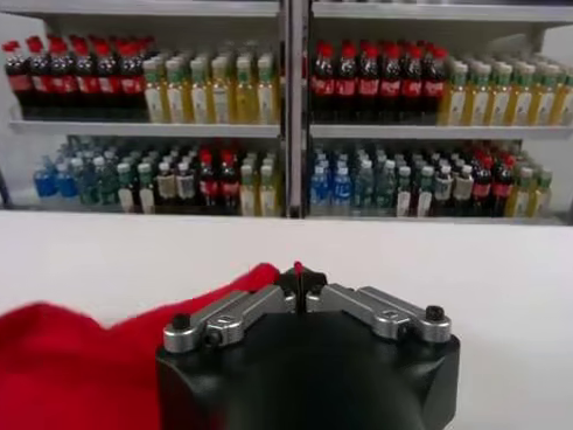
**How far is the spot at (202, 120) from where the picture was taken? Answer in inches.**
51.2 inches or so.

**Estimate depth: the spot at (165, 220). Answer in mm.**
It's about 528 millimeters away.

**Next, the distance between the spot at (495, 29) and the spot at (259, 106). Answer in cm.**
roughly 95.4 centimeters

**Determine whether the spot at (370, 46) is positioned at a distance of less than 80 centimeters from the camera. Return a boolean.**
False

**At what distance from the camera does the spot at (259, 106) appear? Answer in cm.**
It's roughly 127.4 centimeters from the lens.

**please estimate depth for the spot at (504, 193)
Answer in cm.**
Somewhere near 132.2 centimeters.

